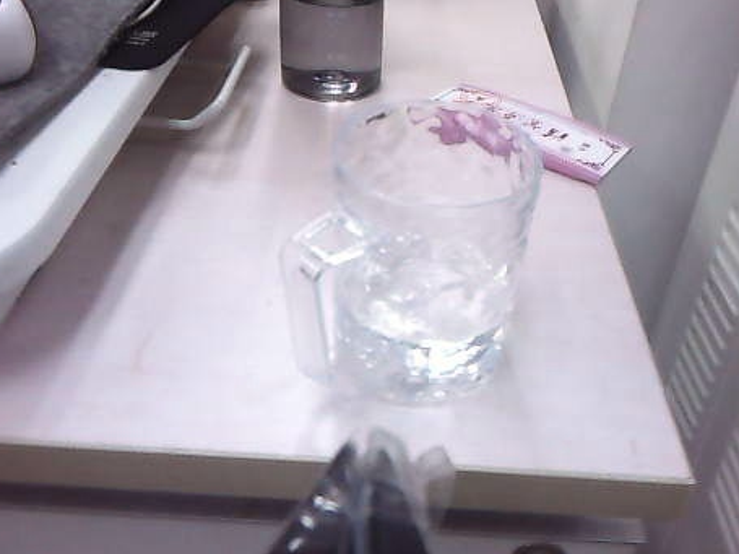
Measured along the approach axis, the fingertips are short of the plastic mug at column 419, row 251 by 14.3 cm.
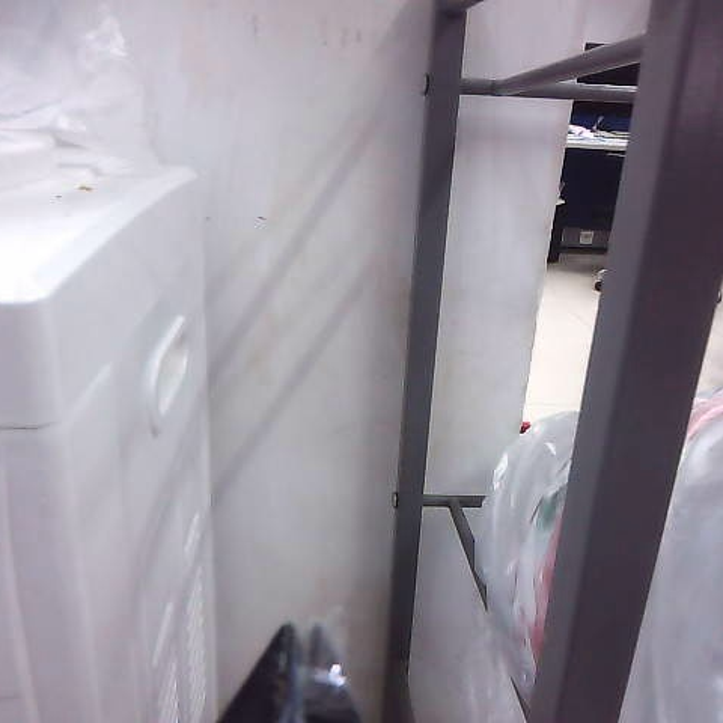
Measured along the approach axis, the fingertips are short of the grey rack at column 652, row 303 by 7.3 cm.
